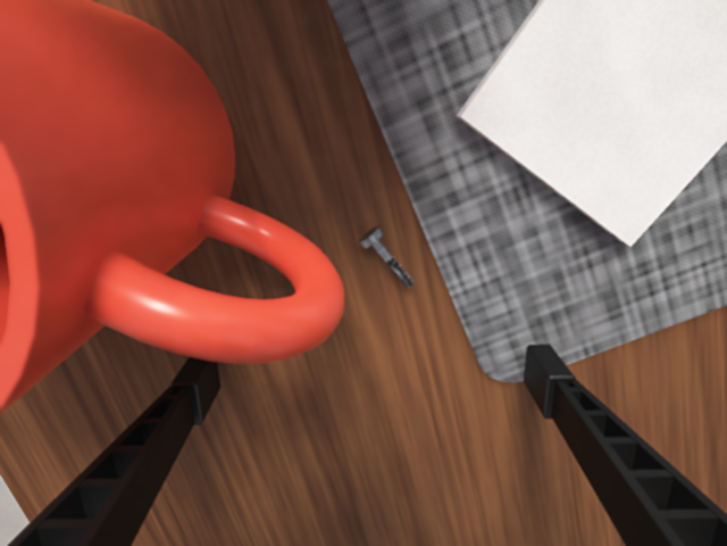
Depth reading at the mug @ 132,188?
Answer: Its depth is about 75 mm.
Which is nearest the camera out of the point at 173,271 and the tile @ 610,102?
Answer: The tile @ 610,102 is closest.
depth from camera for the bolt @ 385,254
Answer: That's 139 mm.
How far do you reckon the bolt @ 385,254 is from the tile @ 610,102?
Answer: Around 69 mm.
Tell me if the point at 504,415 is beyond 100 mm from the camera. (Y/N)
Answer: Y
